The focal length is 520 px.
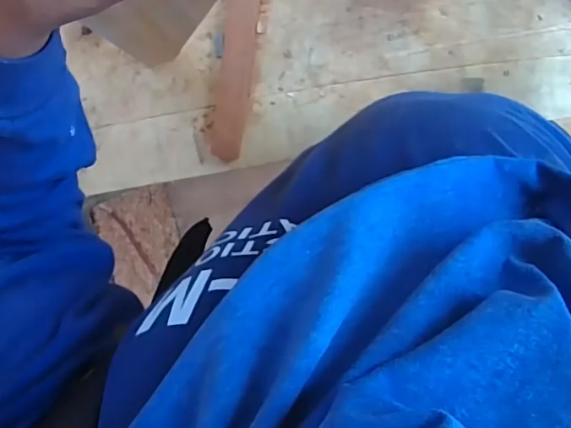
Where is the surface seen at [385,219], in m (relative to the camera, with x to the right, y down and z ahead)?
(0.045, 0.003, 0.233)

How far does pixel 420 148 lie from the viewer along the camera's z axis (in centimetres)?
31.0

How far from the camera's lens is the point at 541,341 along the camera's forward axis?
0.584 ft

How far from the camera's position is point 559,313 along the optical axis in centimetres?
18.2

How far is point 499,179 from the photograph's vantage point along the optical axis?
0.272 m

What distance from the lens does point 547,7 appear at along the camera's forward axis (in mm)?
488

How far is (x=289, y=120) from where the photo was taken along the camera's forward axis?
2.013 feet

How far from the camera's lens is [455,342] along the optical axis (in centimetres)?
18.0

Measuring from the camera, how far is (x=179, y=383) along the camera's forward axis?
0.190m

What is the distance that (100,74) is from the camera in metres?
0.664

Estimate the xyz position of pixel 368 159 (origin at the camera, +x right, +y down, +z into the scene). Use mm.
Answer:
(51, -33, 315)
